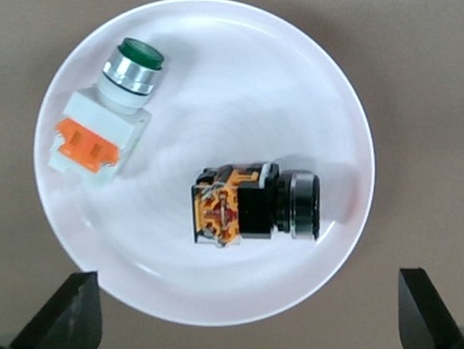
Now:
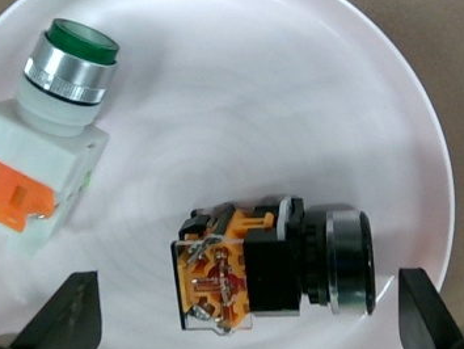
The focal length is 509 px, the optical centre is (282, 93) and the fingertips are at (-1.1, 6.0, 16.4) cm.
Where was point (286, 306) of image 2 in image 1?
[262, 231]
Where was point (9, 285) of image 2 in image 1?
[79, 211]
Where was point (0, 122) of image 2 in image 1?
[88, 102]
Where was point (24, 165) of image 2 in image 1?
[101, 131]
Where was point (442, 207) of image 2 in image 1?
[367, 176]
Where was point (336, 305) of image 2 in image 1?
[294, 232]
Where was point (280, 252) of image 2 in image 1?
[260, 195]
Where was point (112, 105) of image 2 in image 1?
[156, 94]
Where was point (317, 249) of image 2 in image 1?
[284, 197]
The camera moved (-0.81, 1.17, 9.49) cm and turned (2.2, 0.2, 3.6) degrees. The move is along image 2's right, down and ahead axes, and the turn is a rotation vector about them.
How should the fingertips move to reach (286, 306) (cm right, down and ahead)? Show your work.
In image 1: (262, 231)
Lens distortion: small
Corrected for the turn = (262, 231) rotated by (-2.2, -0.2, -3.6) degrees = (269, 253)
Disparity in y = 253 − 306 = -53 px
Pixels from centre = 253 − 93 = 160 px
Depth = (focal length × move down − pixels from centre × move ahead) ÷ disparity = (509 × 1.17 − 160 × 9.49) ÷ (-53) = (595.53 − 1518.4) ÷ (-53) = -922.87 ÷ (-53) = 17.4 cm
Right of the camera = (x − centre x) × depth ÷ focal length = (286 − 282) × 17.4 ÷ 509 = 0.1 cm
Down from the camera = (y − centre y) × depth ÷ focal length = (306 − 93) × 17.4 ÷ 509 = 7.3 cm
Offset = (right, down, depth) − fingertips = (0.1, 7.3, 17.4) − (-1.1, 6.0, 16.4) = (1.2, 1.3, 1.0) cm
Would closing now pinch that exact spot? maybe
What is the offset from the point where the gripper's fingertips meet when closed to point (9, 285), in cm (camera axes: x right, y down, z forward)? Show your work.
In image 1: (79, 211)
Lens distortion: small
Corrected for the turn = (79, 211) rotated by (-2.2, -0.2, -3.6) degrees = (83, 245)
Disparity in x = 83 − 9 = 74 px
Pixels from centre = 83 − 282 = -199 px
Depth = (focal length × move right − pixels from centre × move ahead) ÷ disparity = (509 × (-0.81) − (-199) × 9.49) ÷ 74 = (-412.29 − (-1888.51)) ÷ 74 = 1476.22 ÷ 74 = 19.9 cm
Right of the camera = (x − centre x) × depth ÷ focal length = (9 − 282) × 19.9 ÷ 509 = -10.7 cm
Down from the camera = (y − centre y) × depth ÷ focal length = (285 − 93) × 19.9 ÷ 509 = 7.5 cm
Offset = (right, down, depth) − fingertips = (-10.7, 7.5, 19.9) − (-1.1, 6.0, 16.4) = (-9.6, 1.5, 3.5) cm
Would closing now pinch that exact spot? no
